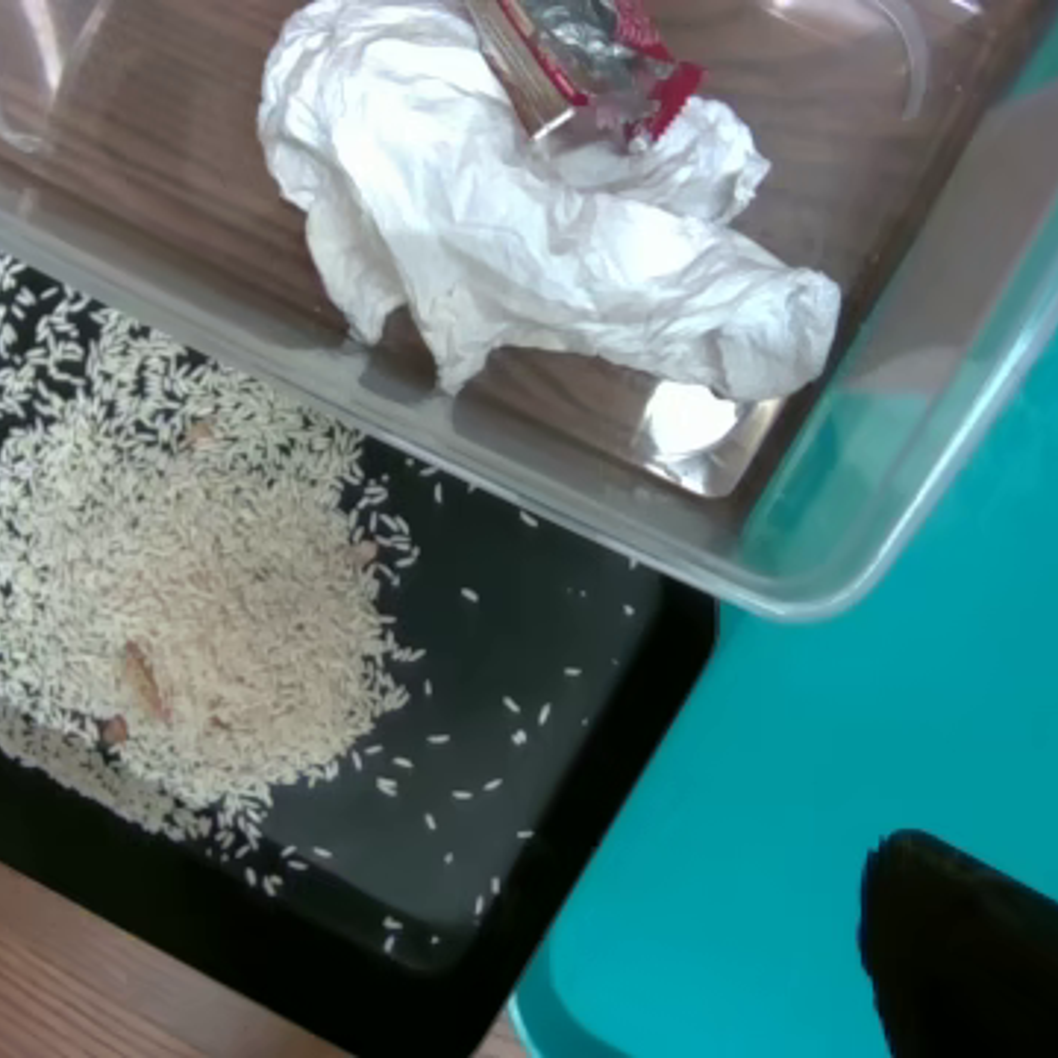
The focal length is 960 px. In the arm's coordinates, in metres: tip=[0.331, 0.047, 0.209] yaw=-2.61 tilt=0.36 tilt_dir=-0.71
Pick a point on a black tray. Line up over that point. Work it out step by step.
Black tray: at (404, 1000)
Going straight down, the gripper lands at: (492, 558)
Error right in the picture ≈ -0.026 m
Error up in the picture ≈ -0.151 m
Picture right, in the arm's axes = (cos(yaw), sin(yaw)) = (cos(-2.61), sin(-2.61)) = (-0.862, -0.507)
Picture up, in the arm's axes = (-sin(yaw), cos(yaw)) = (0.507, -0.862)
Move = error right * picture right + error up * picture up = -0.026 * (-0.862, -0.507) + (-0.151) * (0.507, -0.862) = (-0.054, 0.143) m
New position = tip + move = (0.331, 0.047) + (-0.054, 0.143) = (0.277, 0.190) m
Distance to move = sqrt((-0.054)^2 + 0.143^2) = 0.153 m
Lined up to begin with (within 0.02 m)? 0.153 >= 0.02, so no
